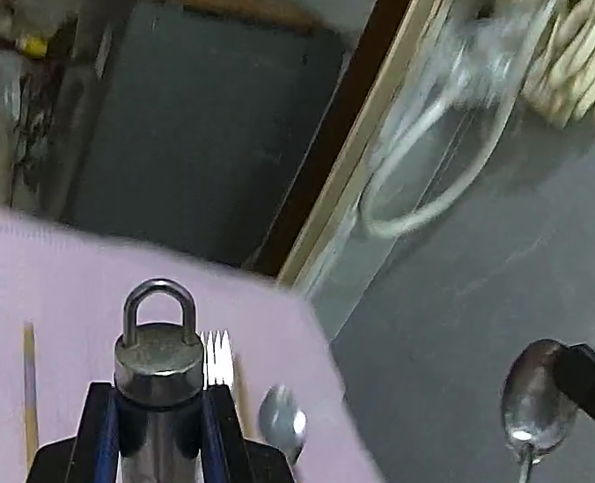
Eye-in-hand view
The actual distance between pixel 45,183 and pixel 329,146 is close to 0.976 metres.
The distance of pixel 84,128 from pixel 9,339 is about 0.863 metres.
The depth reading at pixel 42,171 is 1.527 metres.
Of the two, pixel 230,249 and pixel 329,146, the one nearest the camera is pixel 329,146.
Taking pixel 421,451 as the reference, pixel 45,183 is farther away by 0.674 metres.
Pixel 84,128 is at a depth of 1.084 metres.
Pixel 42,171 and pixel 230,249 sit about 0.682 metres from each other.
